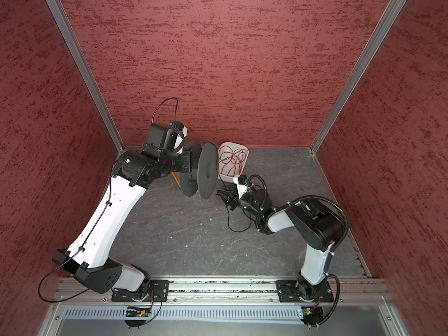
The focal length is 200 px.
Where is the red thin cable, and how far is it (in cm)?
(236, 156), 117.8 cm
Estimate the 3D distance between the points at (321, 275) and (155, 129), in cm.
65.4
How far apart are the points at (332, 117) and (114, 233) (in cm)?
114.4
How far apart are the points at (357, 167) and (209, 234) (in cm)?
73.7
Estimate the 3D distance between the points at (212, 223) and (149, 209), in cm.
31.1
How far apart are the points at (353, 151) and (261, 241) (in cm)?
59.9
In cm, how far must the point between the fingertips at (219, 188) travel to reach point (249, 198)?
13.8
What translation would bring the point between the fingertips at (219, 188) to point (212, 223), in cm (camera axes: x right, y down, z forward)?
-3.1, 16.8, 4.6
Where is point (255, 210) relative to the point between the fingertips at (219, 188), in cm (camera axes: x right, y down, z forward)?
13.2, 7.9, -9.9
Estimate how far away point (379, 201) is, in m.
0.80
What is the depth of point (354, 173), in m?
0.93
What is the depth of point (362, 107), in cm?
88.4
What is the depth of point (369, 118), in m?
0.85
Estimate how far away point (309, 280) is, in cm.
63.8
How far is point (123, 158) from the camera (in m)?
0.44
